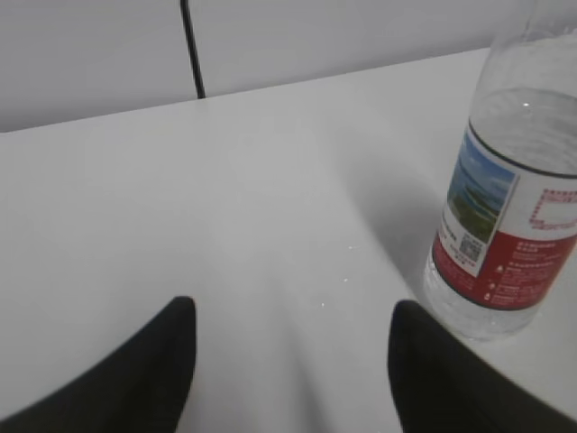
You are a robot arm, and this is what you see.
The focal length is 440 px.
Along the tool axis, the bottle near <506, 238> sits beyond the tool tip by 7 centimeters.
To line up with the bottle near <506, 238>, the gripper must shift right.
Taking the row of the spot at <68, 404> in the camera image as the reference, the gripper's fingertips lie above it.
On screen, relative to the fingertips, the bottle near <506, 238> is higher.
